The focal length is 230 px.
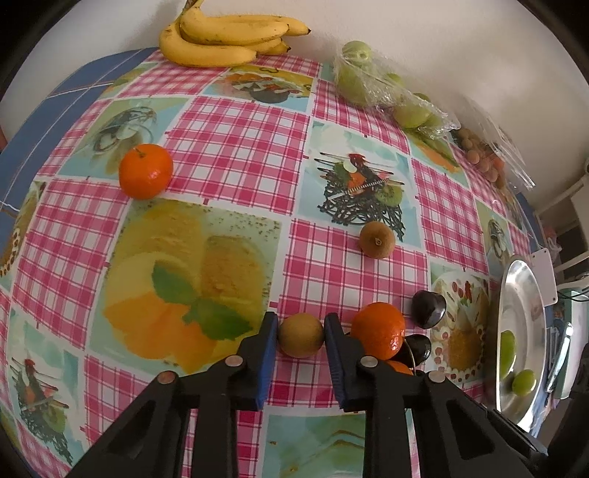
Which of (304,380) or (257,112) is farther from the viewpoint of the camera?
(257,112)

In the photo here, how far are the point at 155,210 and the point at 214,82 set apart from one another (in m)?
0.176

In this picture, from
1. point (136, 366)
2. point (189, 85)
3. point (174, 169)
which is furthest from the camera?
point (189, 85)

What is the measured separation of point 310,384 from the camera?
0.120 meters

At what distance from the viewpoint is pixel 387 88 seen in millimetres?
185

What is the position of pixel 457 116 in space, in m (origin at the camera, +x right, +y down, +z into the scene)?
(0.312, -0.279, 0.295)

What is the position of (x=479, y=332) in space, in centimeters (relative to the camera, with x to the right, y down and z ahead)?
(18.6, 7.6, 16.9)

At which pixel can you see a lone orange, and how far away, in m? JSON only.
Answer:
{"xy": [145, 175], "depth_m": 0.108}

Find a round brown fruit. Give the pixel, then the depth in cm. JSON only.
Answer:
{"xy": [301, 335], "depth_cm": 10.9}

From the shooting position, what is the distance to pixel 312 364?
0.124 m

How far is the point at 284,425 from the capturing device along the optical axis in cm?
10.7

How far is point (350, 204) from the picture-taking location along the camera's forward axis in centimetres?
17.1

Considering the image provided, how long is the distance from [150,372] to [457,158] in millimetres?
447

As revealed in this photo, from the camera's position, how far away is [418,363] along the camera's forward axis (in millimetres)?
125

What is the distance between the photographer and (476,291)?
0.603 ft

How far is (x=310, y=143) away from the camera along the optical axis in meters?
0.182

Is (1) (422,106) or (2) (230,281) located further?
(1) (422,106)

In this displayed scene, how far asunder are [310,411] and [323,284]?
0.268ft

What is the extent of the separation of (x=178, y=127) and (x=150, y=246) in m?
0.114
